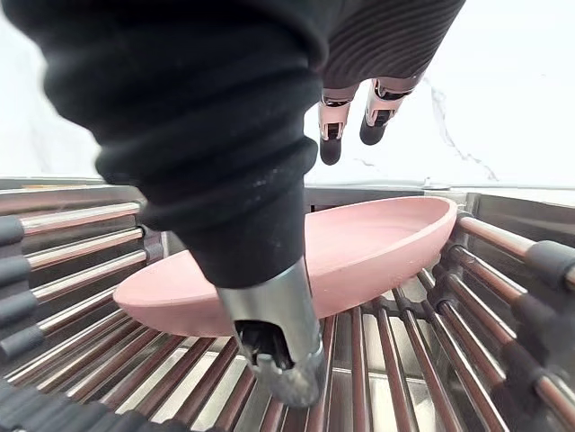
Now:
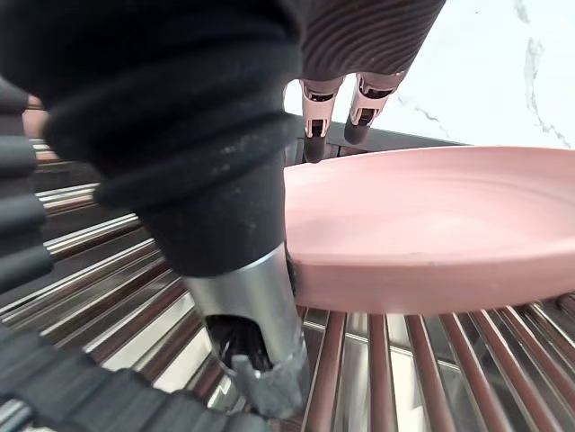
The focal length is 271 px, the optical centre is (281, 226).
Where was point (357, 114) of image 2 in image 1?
moved
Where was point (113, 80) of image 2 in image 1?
on the gripper
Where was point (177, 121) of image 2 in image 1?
on the gripper
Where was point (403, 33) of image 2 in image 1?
on the gripper
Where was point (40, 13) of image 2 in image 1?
on the gripper
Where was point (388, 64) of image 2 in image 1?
on the gripper
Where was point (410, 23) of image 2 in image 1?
on the gripper
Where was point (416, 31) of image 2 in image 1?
on the gripper
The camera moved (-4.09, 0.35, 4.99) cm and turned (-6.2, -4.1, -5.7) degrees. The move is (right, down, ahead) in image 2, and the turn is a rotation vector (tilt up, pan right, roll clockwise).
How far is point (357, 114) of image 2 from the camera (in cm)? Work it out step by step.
Same point in image 1: it moved, so can't triangulate
Depth ≈ 14.7 cm
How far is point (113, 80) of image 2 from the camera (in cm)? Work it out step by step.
Same point in image 1: it moves with the camera, so can't triangulate
Depth ≈ 4.0 cm
